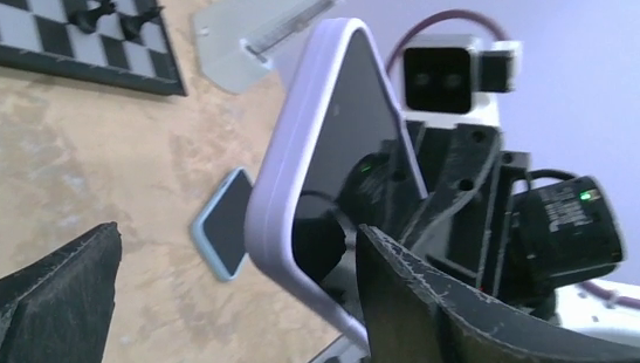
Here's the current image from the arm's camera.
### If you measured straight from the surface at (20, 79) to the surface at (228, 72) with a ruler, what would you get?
31.7 centimetres

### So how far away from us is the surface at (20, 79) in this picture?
37.1 centimetres

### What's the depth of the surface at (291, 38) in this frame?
66.1 centimetres

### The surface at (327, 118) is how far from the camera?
13.2 centimetres

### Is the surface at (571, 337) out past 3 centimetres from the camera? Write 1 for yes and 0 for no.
1

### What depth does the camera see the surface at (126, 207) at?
43.6 centimetres

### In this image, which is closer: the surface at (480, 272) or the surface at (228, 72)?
the surface at (480, 272)

